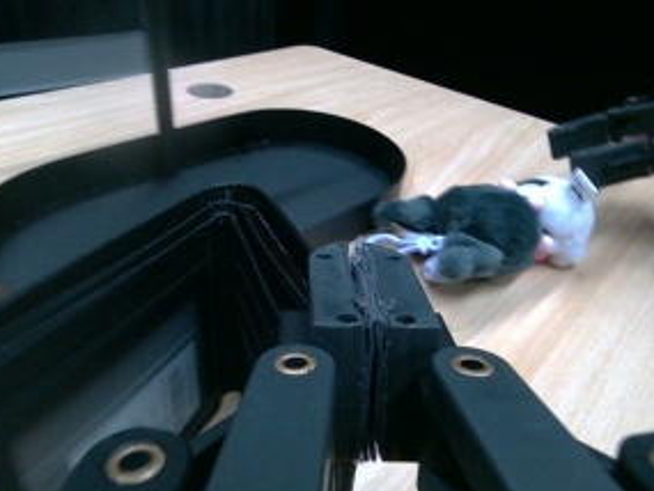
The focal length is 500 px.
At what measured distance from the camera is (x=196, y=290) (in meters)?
0.175

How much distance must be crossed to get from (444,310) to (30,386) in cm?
22.6

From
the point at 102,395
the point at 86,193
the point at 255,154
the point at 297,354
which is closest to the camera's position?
the point at 297,354

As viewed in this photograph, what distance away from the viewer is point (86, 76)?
5.432 feet

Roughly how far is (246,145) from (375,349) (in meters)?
0.366

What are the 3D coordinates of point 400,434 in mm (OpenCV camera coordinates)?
(12, 31, 81)

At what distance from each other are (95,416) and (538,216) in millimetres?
257

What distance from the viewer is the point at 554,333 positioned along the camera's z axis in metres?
0.280

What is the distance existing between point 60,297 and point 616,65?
1.143 meters

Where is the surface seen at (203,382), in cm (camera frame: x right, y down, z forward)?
(-4.8, 5.3, 18.8)

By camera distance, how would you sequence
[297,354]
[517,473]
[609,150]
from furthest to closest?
1. [609,150]
2. [297,354]
3. [517,473]

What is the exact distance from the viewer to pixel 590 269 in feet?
1.107

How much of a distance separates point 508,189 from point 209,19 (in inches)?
80.28

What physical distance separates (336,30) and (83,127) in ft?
4.026

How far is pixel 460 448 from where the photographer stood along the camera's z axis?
0.062 m

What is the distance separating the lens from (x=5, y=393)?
92 mm

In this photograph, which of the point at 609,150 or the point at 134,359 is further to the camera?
the point at 609,150

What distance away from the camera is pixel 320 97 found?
55.9cm

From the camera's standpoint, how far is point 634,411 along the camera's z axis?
24.1 centimetres

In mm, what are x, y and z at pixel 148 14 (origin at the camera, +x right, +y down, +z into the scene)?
(-112, -145, 308)

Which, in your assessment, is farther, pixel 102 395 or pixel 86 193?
pixel 86 193

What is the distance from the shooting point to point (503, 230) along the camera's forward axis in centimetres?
28.4

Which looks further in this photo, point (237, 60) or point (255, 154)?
point (237, 60)
